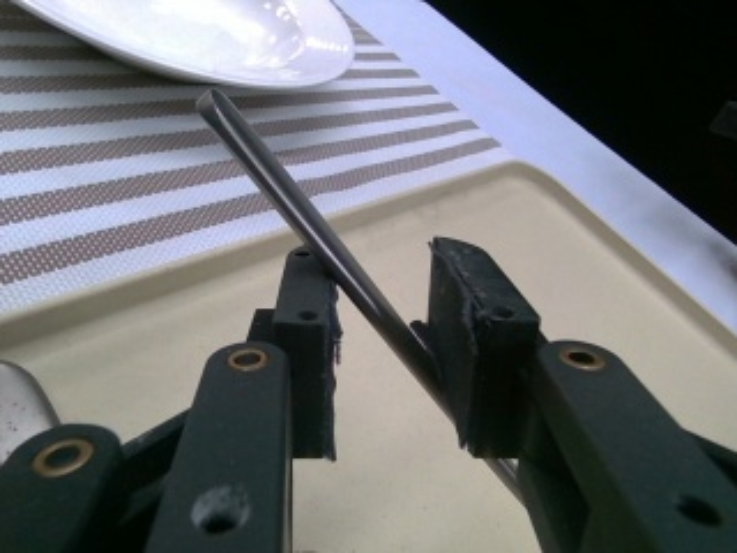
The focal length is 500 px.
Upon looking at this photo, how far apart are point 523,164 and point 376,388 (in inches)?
9.15

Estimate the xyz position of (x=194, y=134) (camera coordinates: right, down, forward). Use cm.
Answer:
(-8.1, -6.6, 22.6)

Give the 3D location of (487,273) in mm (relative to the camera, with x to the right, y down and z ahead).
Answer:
(22, -1, 94)

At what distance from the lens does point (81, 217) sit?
16.6cm

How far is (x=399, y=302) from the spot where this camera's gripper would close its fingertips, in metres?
0.101

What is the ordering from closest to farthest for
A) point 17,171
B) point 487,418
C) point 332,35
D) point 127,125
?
point 487,418 < point 17,171 < point 127,125 < point 332,35

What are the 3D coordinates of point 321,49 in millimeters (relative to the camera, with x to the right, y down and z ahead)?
(-27, -129, 283)

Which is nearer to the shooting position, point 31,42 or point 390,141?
point 31,42

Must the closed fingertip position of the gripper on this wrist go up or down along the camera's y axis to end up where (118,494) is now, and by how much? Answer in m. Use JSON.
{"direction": "down", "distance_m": 0.023}

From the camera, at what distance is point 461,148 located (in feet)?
1.178

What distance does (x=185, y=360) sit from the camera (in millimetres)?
147

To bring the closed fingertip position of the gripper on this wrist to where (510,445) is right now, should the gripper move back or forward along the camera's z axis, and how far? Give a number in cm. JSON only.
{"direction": "back", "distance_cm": 2.6}

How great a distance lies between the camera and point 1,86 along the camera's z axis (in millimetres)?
188

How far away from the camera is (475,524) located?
6.29 inches

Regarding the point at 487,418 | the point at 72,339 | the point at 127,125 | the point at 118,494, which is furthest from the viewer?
the point at 127,125

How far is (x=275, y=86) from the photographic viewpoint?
0.714 ft

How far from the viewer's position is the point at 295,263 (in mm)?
100

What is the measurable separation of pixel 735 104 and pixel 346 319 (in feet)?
1.312

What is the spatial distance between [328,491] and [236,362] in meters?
0.085

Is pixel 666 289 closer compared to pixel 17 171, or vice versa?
pixel 17 171

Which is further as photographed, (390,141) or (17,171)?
(390,141)

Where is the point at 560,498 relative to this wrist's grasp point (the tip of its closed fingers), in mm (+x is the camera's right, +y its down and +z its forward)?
(26, 29, -40)

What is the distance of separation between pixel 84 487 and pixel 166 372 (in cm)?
9.6

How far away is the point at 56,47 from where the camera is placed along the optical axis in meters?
0.221

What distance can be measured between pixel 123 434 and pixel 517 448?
0.097 meters

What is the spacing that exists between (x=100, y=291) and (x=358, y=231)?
11.8 cm

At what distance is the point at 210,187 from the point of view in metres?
0.207
